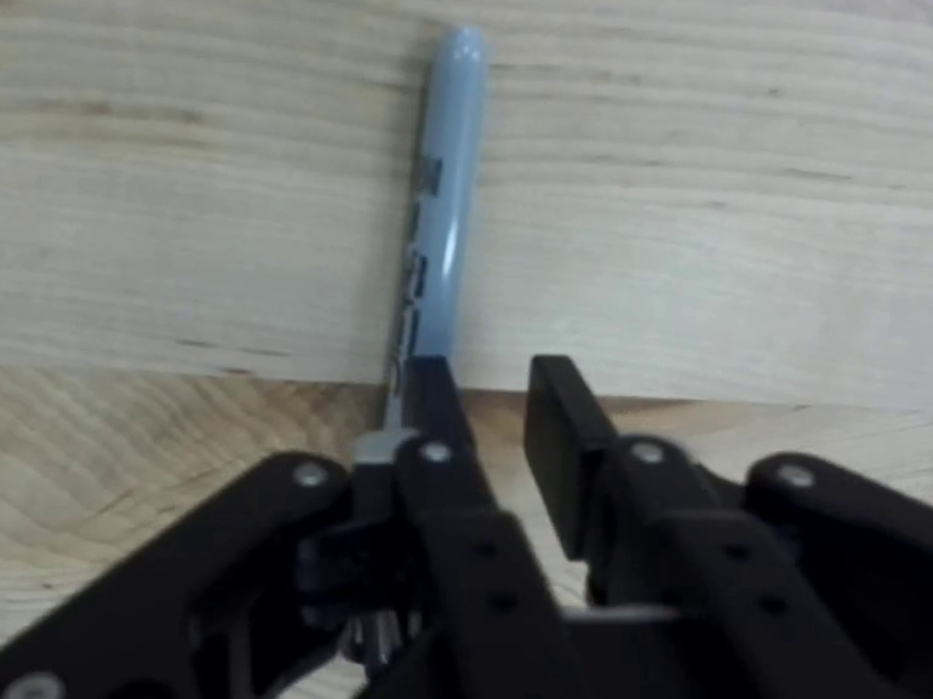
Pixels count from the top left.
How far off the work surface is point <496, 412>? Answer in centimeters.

0.0cm

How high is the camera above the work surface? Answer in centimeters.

17.1cm

